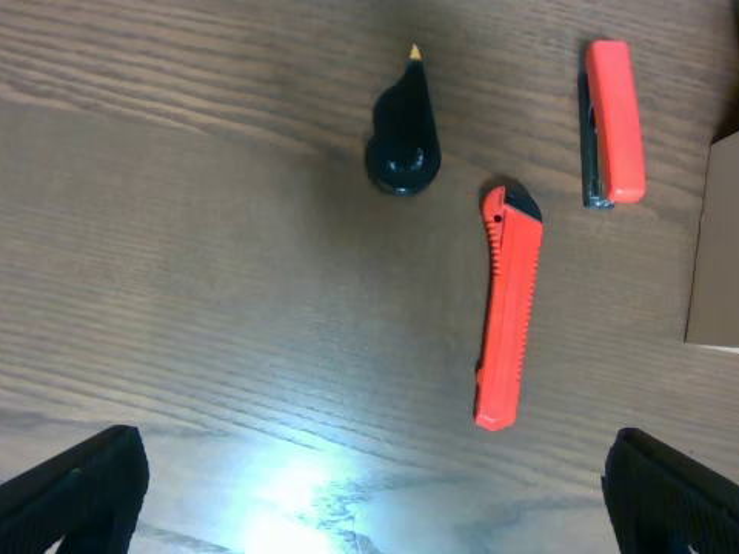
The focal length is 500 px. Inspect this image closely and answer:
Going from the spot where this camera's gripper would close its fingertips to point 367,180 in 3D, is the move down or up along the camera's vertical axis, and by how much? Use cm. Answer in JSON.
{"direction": "up", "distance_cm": 9.6}

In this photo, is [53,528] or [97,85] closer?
[53,528]

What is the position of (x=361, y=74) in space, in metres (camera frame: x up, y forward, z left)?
(0.133, 0.327, 0.006)

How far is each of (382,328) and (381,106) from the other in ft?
0.45

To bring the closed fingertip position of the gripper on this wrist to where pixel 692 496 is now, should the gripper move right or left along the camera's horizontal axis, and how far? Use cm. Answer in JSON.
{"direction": "right", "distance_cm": 4.7}

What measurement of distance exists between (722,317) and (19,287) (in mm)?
428

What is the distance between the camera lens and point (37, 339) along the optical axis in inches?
12.08

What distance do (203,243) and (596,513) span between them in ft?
0.98

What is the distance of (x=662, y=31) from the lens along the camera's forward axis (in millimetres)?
336

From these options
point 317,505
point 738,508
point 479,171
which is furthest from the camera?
point 479,171

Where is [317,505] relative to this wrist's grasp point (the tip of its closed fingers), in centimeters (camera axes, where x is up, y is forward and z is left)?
(-10.5, 20.8, 3.1)

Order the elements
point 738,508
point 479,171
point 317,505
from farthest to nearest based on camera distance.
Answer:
point 479,171 → point 317,505 → point 738,508

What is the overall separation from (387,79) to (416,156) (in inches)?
2.48

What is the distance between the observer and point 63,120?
0.32 m

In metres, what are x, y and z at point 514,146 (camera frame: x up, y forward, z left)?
(0.085, 0.326, -0.095)

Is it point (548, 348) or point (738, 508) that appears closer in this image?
point (738, 508)

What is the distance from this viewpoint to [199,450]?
0.30 meters

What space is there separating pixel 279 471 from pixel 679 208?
1.009 ft

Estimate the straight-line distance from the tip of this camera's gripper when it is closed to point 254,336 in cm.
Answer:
22.7

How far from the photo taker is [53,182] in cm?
31.5

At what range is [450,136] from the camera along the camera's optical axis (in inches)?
12.81

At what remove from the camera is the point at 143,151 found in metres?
0.32

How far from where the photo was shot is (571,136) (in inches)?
12.91

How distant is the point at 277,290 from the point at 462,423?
0.14m

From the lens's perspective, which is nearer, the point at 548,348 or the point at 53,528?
the point at 53,528

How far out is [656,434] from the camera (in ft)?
1.03

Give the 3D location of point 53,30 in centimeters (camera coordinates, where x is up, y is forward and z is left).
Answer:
(16.1, 32.4, 20.6)
